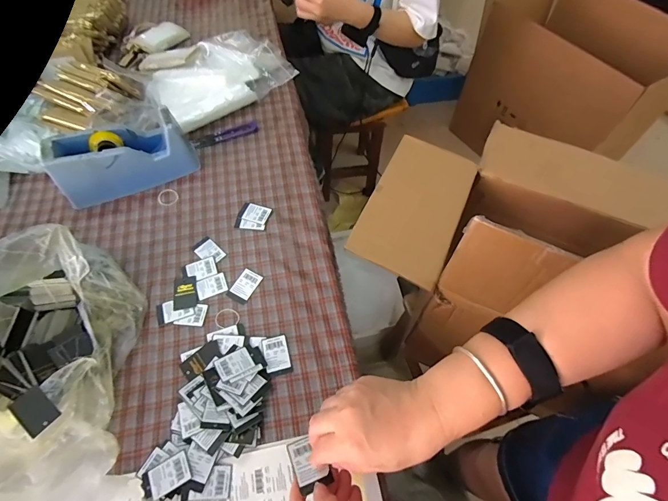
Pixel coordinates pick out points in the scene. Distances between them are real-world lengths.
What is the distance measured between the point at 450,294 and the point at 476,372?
0.942 ft

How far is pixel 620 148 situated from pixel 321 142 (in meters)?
0.980

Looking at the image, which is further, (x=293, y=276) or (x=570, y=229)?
(x=570, y=229)

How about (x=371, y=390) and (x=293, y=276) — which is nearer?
(x=371, y=390)

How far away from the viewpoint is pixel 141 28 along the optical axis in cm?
83.2

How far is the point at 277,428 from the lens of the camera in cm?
41.6

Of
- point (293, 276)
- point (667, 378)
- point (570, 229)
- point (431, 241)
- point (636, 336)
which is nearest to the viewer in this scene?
point (667, 378)

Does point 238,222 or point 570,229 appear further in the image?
point 570,229

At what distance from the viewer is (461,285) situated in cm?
52.9

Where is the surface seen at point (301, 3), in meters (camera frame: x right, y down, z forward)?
(-0.072, -0.543, 0.790)

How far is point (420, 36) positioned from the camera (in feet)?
3.015

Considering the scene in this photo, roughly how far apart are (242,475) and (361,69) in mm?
1046

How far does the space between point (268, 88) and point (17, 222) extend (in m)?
0.480

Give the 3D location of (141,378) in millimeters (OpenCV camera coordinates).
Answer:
(-240, 159, 449)

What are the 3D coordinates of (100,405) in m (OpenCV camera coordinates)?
(-0.265, 0.176, 0.408)

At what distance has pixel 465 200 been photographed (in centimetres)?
65.1

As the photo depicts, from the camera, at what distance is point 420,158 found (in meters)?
0.647

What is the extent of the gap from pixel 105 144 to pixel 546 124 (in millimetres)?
1320

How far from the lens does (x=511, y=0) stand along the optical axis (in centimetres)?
152.9

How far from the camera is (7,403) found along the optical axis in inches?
15.69

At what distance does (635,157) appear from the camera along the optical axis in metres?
1.867

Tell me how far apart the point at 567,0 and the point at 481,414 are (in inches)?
72.89

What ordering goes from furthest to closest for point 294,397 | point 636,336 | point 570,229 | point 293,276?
point 570,229, point 293,276, point 294,397, point 636,336
